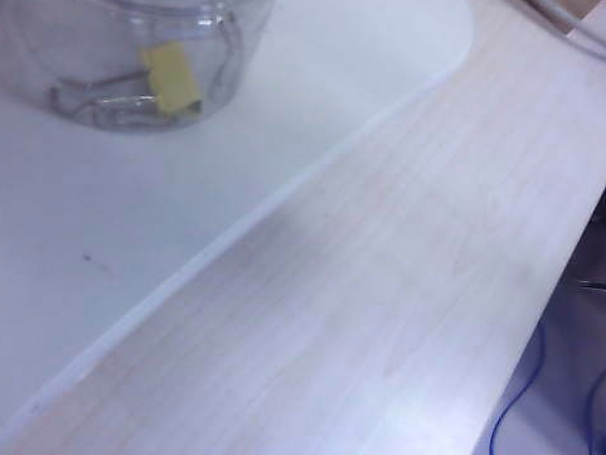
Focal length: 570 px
> How distant is pixel column 229, row 53 from pixel column 83, row 29?
a: 2.2 inches
b: 4.7 inches
a
> What's the distance from my viewpoint to pixel column 500, row 294?
a: 8.0 inches
b: 5.1 inches
c: 12.5 inches
d: 3.3 inches
c
> Guess how far pixel column 88, row 357 is from the lens.
a: 30.3 inches
b: 14.5 inches
c: 3.3 inches
d: 6.9 inches
d
> Work out how far pixel column 229, row 53 is from the camera's viewpoint.
a: 26.7 inches
b: 9.7 inches
c: 16.1 inches
b
> Report the depth value at pixel column 83, row 29.
a: 14.0 inches
b: 8.9 inches
b
> Depth ordering question: pixel column 309, row 23 in front of pixel column 151, row 159 relative to the camera?
a: No
b: Yes
a
